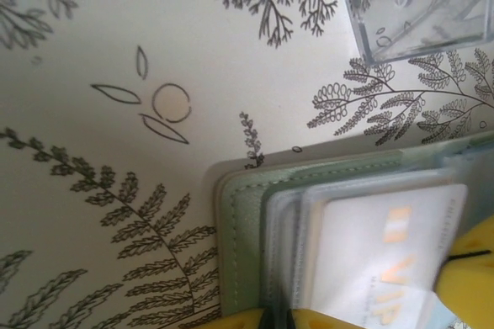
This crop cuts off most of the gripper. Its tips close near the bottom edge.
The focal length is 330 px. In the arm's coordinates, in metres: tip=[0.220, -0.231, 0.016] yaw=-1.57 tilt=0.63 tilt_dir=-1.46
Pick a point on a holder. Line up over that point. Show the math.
Holder: pixel (239, 252)
Spot straight below the gripper: (278, 322)
Offset right in the image ≈ -0.009 m
Offset up in the image ≈ 0.024 m
Image right, in the arm's axes = (cos(yaw), sin(yaw)) = (cos(-1.57), sin(-1.57)) = (0.001, -1.000)
Image up, in the arm's axes = (-sin(yaw), cos(yaw)) = (1.000, 0.001)
Move = offset right × image right + offset up × image up = -0.009 × (0.001, -1.000) + 0.024 × (1.000, 0.001) = (0.024, 0.009) m
Target = tip + move = (0.220, -0.231) + (0.024, 0.009) = (0.244, -0.222) m
Distance to move = √(0.024² + 0.009²) = 0.026 m
Lined up to begin with (within 0.02 m)? 0.026 ≥ 0.02, so no
